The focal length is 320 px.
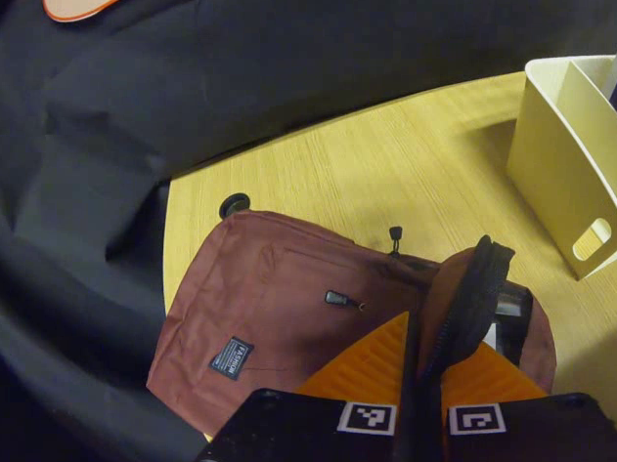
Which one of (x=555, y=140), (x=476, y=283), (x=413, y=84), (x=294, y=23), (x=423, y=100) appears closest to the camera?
(x=476, y=283)

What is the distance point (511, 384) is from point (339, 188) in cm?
41.3

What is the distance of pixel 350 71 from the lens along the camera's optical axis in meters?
0.396

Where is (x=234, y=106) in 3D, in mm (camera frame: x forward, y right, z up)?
(435, -125, 203)

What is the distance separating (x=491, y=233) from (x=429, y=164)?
0.157 metres

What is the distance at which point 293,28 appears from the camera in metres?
0.314

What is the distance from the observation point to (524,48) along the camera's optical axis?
0.343 meters

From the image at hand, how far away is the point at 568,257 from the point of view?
0.290m

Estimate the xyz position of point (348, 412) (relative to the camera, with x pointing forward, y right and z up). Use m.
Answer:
(0.072, 0.006, -0.056)

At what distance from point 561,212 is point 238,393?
0.426 meters

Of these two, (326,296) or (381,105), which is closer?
(326,296)

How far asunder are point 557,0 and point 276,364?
676mm

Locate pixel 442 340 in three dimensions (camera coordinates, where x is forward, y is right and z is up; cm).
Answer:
(10.3, 4.6, -4.8)

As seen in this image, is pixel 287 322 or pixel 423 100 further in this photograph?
pixel 423 100

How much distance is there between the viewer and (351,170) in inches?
18.70

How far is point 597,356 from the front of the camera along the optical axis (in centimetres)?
22.6

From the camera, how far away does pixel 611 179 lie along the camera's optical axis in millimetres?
236

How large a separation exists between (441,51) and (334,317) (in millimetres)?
440

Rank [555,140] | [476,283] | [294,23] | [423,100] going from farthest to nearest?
[423,100]
[294,23]
[555,140]
[476,283]

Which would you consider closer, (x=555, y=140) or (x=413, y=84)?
(x=555, y=140)

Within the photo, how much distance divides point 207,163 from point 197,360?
428mm

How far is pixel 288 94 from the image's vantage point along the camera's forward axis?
1.396ft

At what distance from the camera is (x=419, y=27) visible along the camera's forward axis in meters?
0.318
